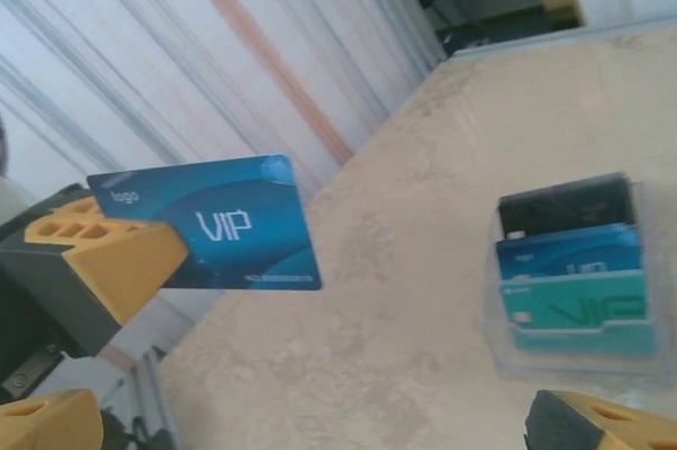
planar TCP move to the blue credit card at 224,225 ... left 3.3 cm; up 0.8 cm
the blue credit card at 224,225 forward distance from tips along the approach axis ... 7.8 cm
